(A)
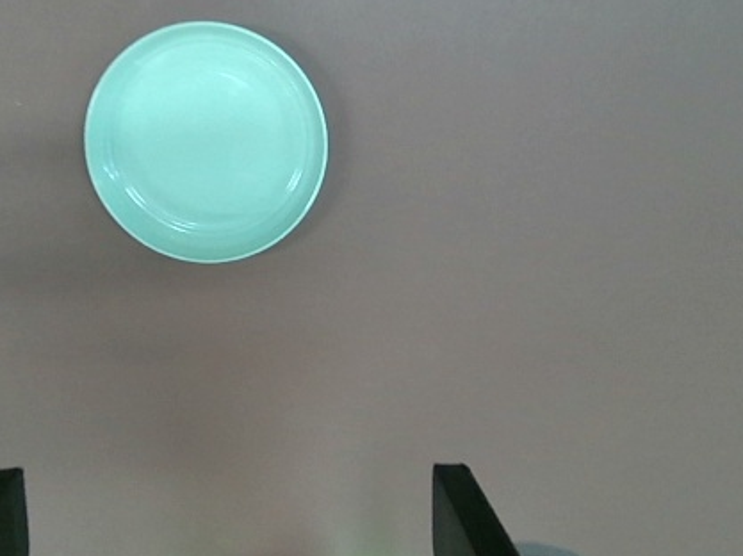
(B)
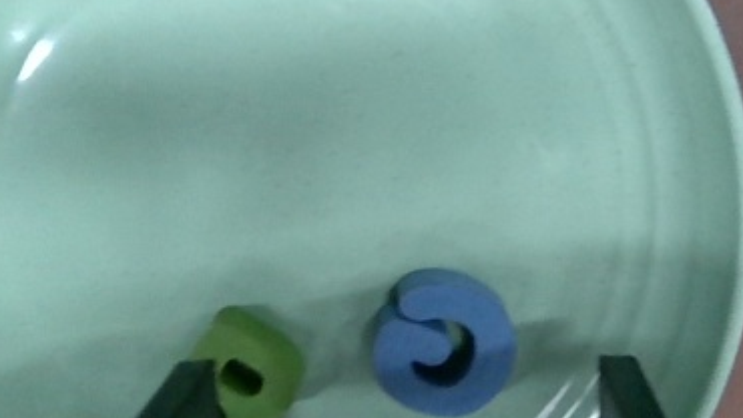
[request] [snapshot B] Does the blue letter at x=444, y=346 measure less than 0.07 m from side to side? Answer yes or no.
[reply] Yes
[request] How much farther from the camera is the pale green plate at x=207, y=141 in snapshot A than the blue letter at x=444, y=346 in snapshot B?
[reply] 0.415 m
